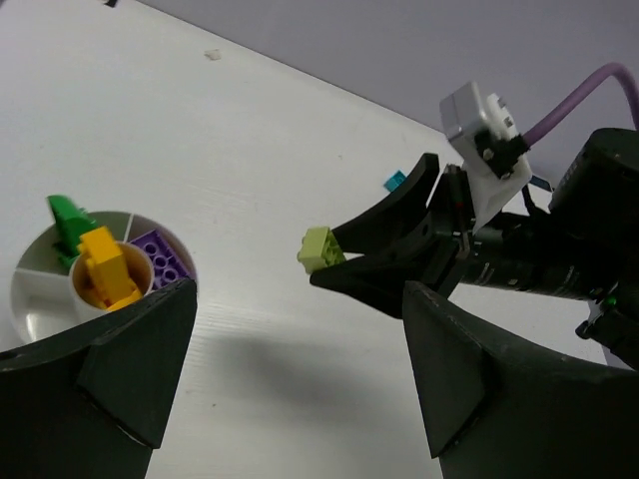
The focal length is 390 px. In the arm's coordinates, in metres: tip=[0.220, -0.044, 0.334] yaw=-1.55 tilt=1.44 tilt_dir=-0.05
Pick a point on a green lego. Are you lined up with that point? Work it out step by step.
Green lego: at (320, 251)
Spot straight below the gripper: (162, 403)
Gap right in the picture: about 0.066 m
Gap up in the picture: about 0.085 m
Picture right, in the arm's axes = (cos(yaw), sin(yaw)) = (cos(-1.55), sin(-1.55)) = (0.021, -1.000)
Picture up, in the arm's axes = (-sin(yaw), cos(yaw)) = (1.000, 0.021)
Move = gap right * picture right + gap up * picture up = 0.066 * (0.021, -1.000) + 0.085 * (1.000, 0.021) = (0.086, -0.064) m
Goal = tip + move = (0.220, -0.044) + (0.086, -0.064) = (0.306, -0.108) m
Distance to move = sqrt(0.086^2 + (-0.064)^2) = 0.107 m
Lined up (within 0.02 m)? 0.107 >= 0.02, so no
